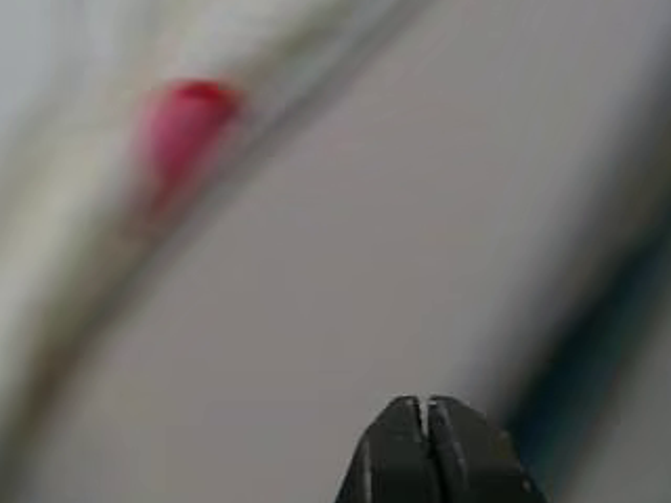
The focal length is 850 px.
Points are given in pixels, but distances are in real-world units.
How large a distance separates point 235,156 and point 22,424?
0.471 feet

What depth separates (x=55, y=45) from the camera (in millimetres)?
381

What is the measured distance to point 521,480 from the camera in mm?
84

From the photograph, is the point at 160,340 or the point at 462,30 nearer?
the point at 160,340

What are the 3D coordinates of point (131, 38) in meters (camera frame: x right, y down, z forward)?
(-0.090, -0.092, 0.377)

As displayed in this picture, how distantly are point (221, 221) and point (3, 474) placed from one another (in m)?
0.14

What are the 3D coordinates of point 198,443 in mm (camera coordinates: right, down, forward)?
(-56, 78, 337)

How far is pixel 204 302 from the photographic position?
35.5 centimetres

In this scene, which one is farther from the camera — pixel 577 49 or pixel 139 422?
pixel 577 49

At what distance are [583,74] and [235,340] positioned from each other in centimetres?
20.6

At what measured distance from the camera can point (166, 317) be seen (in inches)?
13.86

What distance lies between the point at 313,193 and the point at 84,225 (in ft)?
0.32

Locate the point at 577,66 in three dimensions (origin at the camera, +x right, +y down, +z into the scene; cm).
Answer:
(11.4, -8.7, 40.3)

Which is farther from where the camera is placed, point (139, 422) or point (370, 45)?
point (370, 45)

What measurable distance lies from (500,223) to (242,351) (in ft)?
0.41

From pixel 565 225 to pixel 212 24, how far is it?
180 millimetres

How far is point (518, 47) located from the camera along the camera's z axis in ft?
1.33

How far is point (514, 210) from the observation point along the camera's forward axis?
0.38m

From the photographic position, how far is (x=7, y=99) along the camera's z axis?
0.37 metres

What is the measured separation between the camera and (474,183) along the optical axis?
1.246ft

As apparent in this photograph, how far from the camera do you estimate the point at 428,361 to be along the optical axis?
351 millimetres
